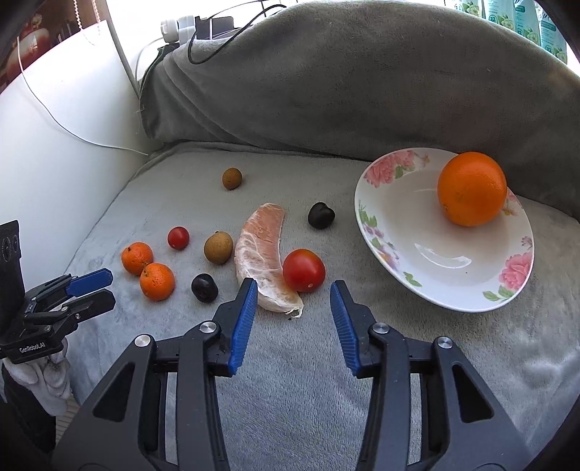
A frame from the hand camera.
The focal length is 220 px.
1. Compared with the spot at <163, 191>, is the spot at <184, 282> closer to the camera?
yep
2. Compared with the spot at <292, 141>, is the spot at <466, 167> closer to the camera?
yep
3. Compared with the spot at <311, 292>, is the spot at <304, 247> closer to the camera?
nope
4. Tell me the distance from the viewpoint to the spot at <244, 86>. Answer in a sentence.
Looking through the camera, the spot at <244, 86> is about 0.224 m away.
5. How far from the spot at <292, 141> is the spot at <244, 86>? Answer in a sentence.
From the spot at <244, 86> to the spot at <292, 141> it is 0.097 m.
